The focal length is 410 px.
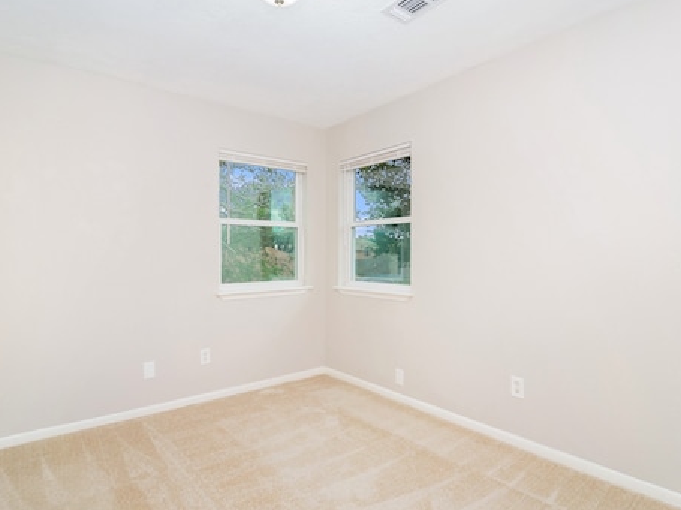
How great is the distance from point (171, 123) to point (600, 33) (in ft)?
9.27

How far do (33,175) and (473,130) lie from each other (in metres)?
2.85

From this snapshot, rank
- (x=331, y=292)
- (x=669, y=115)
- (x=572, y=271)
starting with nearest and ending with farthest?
(x=669, y=115) → (x=572, y=271) → (x=331, y=292)

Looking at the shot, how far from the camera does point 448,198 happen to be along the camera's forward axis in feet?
9.47

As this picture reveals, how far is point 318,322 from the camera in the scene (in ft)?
13.1

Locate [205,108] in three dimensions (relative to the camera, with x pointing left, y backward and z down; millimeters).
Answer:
(1075, -3267, -1173)

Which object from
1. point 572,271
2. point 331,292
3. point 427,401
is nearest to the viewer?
point 572,271

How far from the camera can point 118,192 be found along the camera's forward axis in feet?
9.47

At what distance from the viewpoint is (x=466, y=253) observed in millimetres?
2769

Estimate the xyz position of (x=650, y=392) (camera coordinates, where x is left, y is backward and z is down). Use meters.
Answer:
(-1.50, -1.96, 0.67)

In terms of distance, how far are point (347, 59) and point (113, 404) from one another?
9.29ft

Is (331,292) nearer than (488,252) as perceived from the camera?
No

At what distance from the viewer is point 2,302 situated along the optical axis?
250 cm

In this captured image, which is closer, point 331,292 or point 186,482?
point 186,482

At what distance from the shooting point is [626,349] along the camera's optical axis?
2.04m

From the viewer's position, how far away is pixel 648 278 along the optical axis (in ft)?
6.43

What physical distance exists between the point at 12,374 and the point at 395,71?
3.12 metres

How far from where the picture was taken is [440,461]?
2283 mm

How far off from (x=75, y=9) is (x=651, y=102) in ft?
9.44

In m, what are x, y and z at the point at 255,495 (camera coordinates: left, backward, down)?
(0.41, -1.99, 1.18)

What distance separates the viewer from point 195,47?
244 cm

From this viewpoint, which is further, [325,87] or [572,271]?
[325,87]

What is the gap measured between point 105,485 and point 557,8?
332cm
